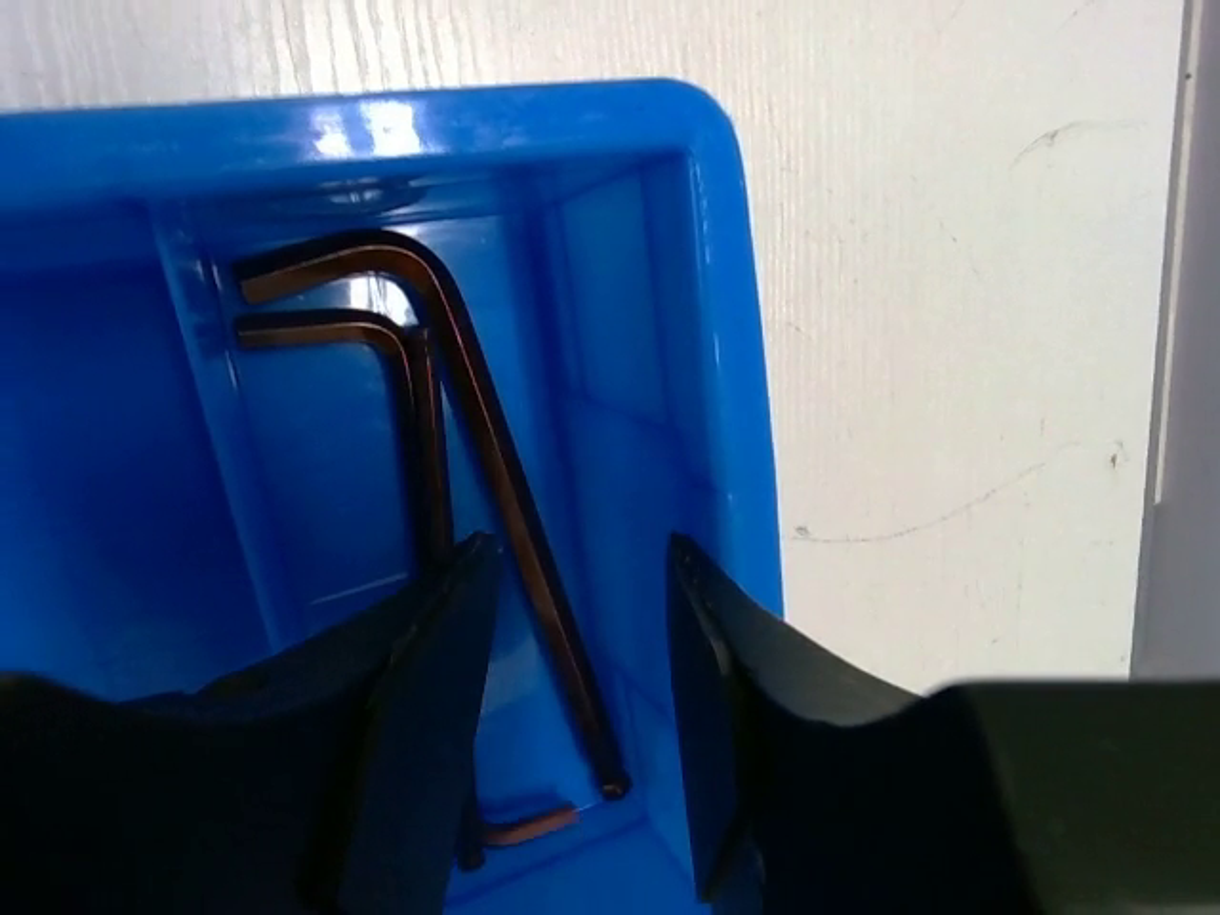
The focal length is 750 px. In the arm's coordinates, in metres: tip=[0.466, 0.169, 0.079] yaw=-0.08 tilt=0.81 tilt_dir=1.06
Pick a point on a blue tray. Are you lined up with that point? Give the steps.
Blue tray: at (201, 513)
Going straight down, the gripper lands at: (508, 502)
Gap right in the image ≈ -0.072 m
Gap up in the image ≈ 0.000 m
Image right, in the arm's axes = (cos(yaw), sin(yaw)) = (cos(-0.08), sin(-0.08)) = (0.997, -0.080)
Image up, in the arm's axes = (-sin(yaw), cos(yaw)) = (0.080, 0.997)
Move = gap right × image right + gap up × image up = -0.072 × (0.997, -0.080) + 0.000 × (0.080, 0.997) = (-0.072, 0.006) m
Target = tip + move = (0.466, 0.169) + (-0.072, 0.006) = (0.394, 0.175) m
Length of the move = √((-0.072)² + 0.006²) = 0.072 m
Lined up (within 0.02 m)? 0.072 ≥ 0.02, so no
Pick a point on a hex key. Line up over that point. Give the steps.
Hex key: at (307, 265)
Going straight down, the gripper lands at: (508, 502)
Gap right in the image ≈ -0.047 m
Gap up in the image ≈ 0.057 m
Image right, in the arm's axes = (cos(yaw), sin(yaw)) = (cos(-0.08), sin(-0.08)) = (0.997, -0.080)
Image up, in the arm's axes = (-sin(yaw), cos(yaw)) = (0.080, 0.997)
Move = gap right × image right + gap up × image up = -0.047 × (0.997, -0.080) + 0.057 × (0.080, 0.997) = (-0.042, 0.061) m
Target = tip + move = (0.466, 0.169) + (-0.042, 0.061) = (0.424, 0.230) m
Length of the move = √((-0.042)² + 0.061²) = 0.074 m
Lined up before moving (within 0.02 m)? 0.074 ≥ 0.02, so no
